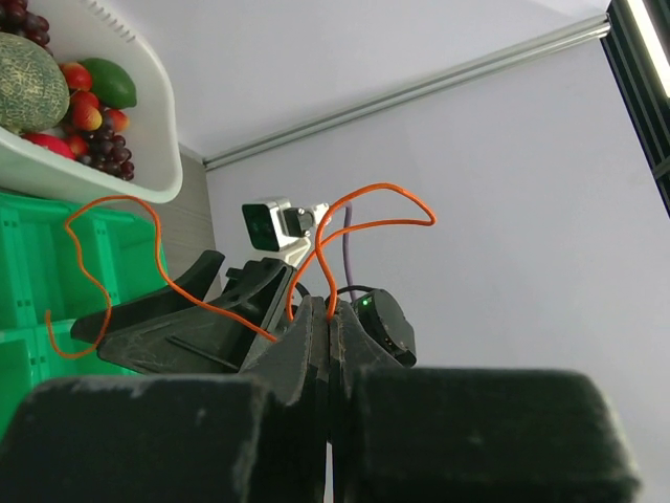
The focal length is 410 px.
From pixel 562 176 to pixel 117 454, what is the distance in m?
0.931

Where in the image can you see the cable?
(361, 199)

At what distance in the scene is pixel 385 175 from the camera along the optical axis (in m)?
0.932

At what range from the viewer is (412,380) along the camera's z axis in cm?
3.4

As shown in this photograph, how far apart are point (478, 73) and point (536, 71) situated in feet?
0.380

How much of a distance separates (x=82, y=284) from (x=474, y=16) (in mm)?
795

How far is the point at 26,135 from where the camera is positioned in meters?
0.519

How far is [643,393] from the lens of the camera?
0.726 m

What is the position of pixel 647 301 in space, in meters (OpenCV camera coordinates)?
(0.570, 0.087, 0.743)

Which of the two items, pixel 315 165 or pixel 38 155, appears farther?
pixel 315 165

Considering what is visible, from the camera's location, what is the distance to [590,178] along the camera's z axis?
2.623 feet

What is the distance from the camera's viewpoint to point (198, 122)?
2.951ft

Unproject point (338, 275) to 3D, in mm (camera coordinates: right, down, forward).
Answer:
(6, 47, 919)

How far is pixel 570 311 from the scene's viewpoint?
30.63 inches

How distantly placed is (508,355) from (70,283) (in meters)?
0.759

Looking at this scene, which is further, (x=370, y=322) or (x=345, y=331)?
(x=370, y=322)

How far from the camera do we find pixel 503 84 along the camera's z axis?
2.861ft

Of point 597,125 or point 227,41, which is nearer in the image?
point 227,41
